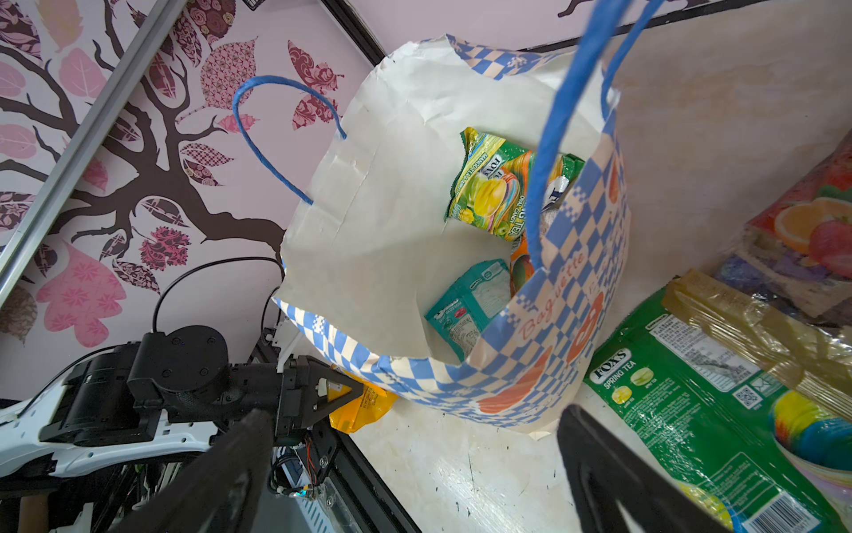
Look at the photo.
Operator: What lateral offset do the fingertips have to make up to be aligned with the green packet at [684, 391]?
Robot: Right by 0.221m.
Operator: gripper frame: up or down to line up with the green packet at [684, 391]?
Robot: Down.
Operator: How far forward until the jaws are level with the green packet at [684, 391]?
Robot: 0.112m.
